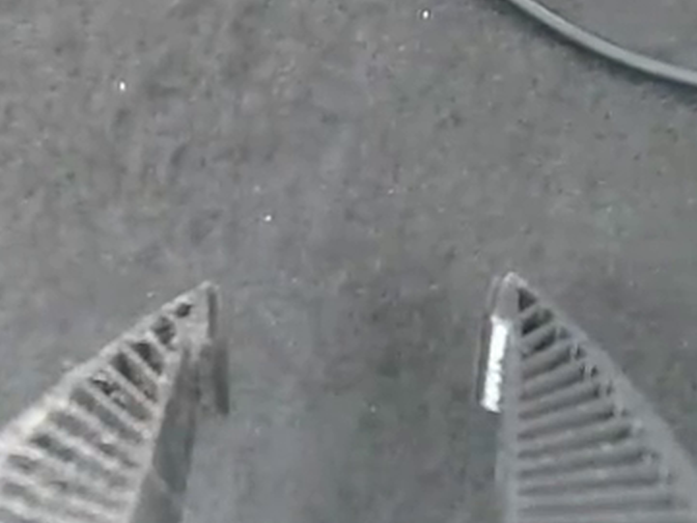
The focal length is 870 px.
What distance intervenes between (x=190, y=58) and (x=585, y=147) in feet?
0.243

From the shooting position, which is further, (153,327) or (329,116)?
(329,116)

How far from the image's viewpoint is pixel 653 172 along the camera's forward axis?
6.16 inches

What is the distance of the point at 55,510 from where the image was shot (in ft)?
0.291

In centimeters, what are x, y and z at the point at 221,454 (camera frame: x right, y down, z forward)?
(-2.2, 3.3, 15.1)

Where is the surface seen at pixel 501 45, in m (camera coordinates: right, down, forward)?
(0.028, -0.040, 0.161)

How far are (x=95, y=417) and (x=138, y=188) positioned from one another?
6.7 centimetres

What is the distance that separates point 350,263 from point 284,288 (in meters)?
0.012

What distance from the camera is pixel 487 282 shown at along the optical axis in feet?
0.505

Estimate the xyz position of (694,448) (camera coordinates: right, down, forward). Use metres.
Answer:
(0.056, 0.030, 0.149)

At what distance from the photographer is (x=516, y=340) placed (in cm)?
11.6

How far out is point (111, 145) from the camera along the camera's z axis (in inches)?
6.26

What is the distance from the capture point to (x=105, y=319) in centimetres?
15.4

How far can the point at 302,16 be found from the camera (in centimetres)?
16.2

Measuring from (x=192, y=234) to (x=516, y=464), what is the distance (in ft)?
0.259

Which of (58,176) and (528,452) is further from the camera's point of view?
(58,176)

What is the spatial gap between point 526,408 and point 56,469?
53 millimetres

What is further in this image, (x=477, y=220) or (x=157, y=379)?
(x=477, y=220)

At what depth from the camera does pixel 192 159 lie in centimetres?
15.8

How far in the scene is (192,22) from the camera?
16.2 cm
